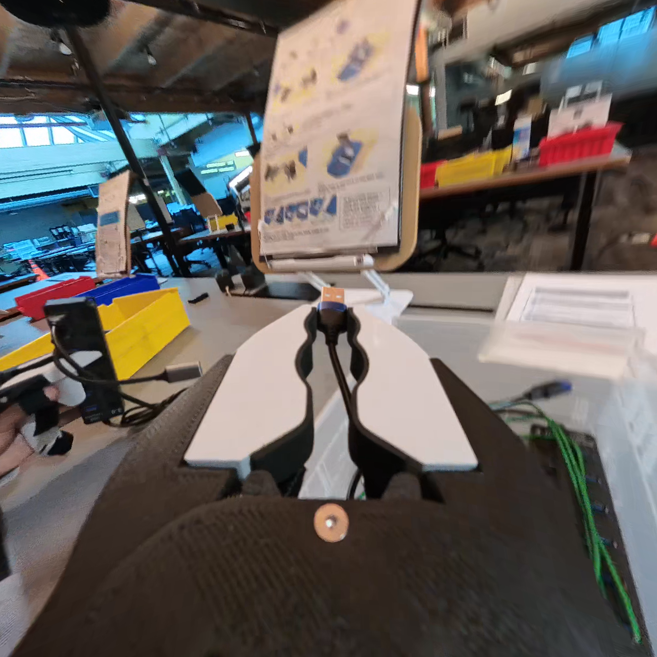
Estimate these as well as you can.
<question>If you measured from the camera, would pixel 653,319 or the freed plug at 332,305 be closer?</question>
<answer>freed plug at 332,305</answer>
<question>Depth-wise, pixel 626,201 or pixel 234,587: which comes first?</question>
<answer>pixel 234,587</answer>
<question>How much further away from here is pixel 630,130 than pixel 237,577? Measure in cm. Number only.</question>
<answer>468.5</answer>
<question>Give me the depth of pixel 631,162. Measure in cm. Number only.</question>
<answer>451.3</answer>
